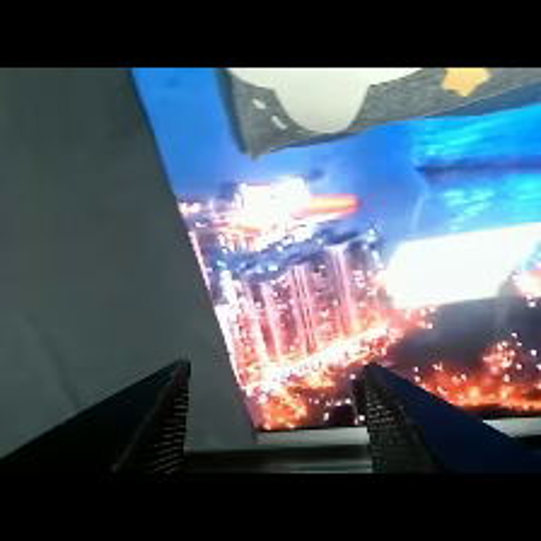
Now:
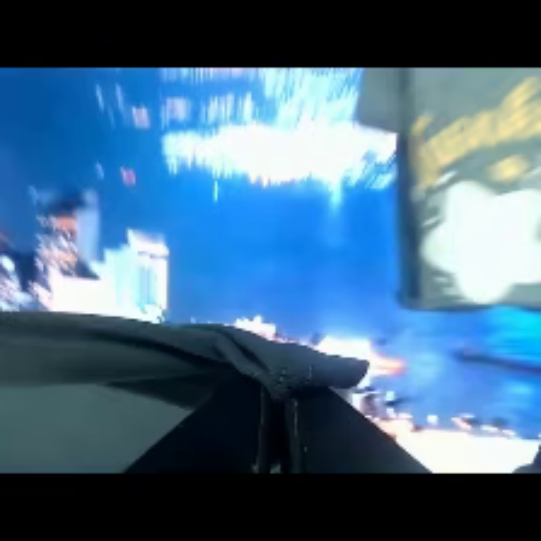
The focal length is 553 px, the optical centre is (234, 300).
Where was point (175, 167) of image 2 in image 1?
out of view
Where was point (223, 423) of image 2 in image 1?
on the gripper
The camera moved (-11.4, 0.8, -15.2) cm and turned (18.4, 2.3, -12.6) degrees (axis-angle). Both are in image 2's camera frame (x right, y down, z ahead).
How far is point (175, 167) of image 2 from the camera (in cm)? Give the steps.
Same point in image 1: out of view, so can't triangulate
Depth by eye ≈ 50.2 cm
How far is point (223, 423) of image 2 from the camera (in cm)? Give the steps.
Same point in image 1: it moves with the camera, so can't triangulate
Depth by eye ≈ 12.4 cm
